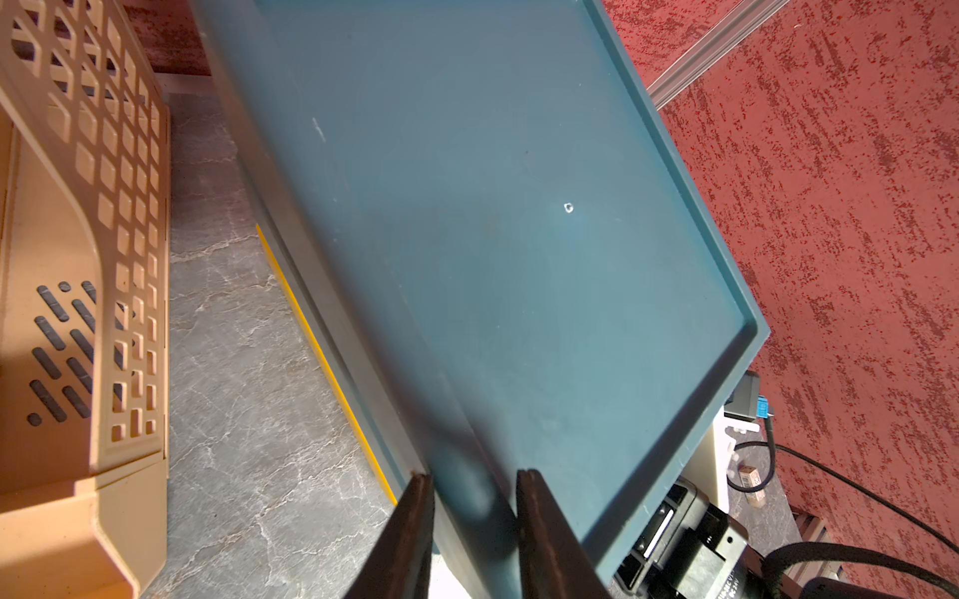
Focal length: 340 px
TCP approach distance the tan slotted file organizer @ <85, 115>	4.9 in
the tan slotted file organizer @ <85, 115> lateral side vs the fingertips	left
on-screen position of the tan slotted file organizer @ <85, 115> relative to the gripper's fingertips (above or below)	above
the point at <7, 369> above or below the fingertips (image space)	above
